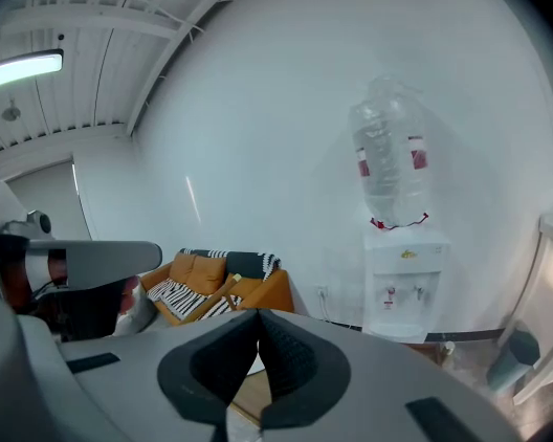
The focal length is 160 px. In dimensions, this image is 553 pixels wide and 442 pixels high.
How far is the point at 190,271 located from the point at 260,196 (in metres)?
1.128

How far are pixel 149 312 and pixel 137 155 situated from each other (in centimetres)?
249.5

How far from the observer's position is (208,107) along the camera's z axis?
3.451ft

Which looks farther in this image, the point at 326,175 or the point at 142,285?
the point at 142,285

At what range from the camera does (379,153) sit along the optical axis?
0.453 meters

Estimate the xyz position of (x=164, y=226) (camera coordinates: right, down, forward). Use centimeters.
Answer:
(-167.7, 6.7, 203.1)

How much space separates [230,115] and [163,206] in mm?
1638

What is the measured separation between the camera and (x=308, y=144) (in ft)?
2.603

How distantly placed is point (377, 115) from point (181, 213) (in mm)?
1904

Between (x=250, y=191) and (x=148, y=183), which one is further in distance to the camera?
(x=148, y=183)

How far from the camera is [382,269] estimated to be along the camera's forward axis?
0.485 metres

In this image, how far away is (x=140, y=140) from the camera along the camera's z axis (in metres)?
1.863

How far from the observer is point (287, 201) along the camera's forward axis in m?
0.951

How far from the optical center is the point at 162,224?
6.749 ft

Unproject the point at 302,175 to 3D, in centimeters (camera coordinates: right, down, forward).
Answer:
(14.4, -25.2, 86.2)

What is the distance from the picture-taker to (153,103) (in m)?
1.462

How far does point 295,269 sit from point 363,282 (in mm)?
440

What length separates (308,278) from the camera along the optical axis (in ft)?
3.337

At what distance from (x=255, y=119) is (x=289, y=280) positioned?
1112mm

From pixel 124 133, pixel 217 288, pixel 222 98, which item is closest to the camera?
pixel 222 98

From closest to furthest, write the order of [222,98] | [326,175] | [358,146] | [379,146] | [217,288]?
1. [379,146]
2. [358,146]
3. [326,175]
4. [222,98]
5. [217,288]

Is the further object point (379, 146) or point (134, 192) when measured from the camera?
point (134, 192)

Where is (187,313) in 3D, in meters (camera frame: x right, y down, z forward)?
(-0.659, 0.700, 0.960)
